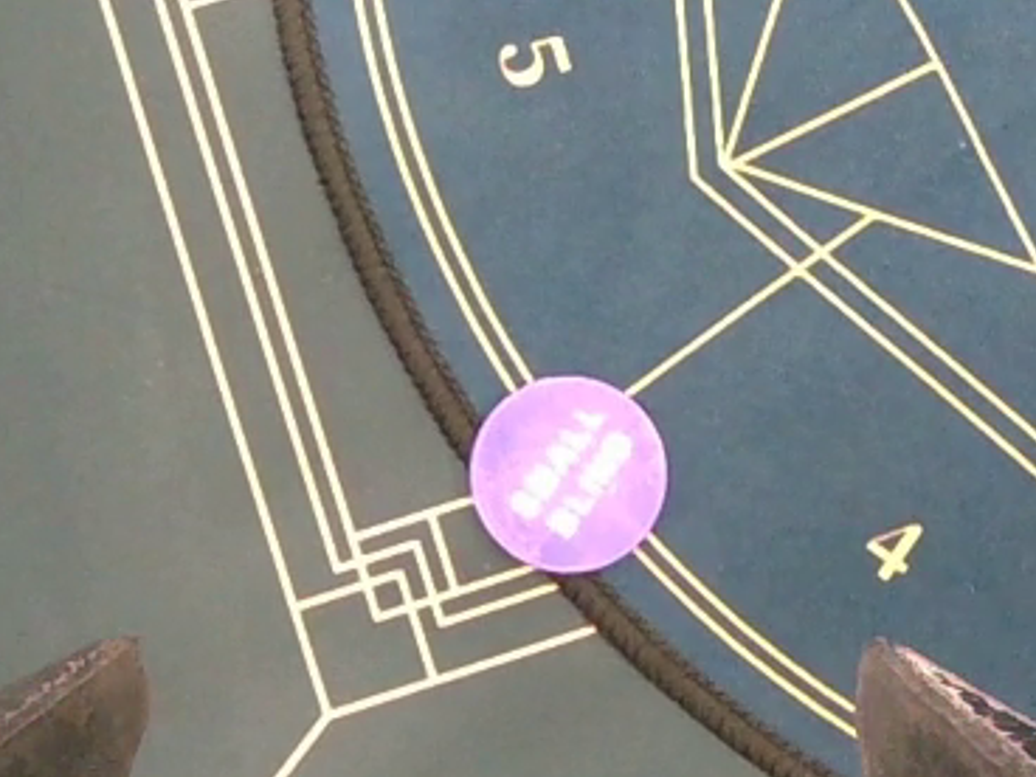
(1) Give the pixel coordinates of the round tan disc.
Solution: Can't see any round tan disc
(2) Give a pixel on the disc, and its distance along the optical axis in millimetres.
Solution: (570, 474), 292 mm
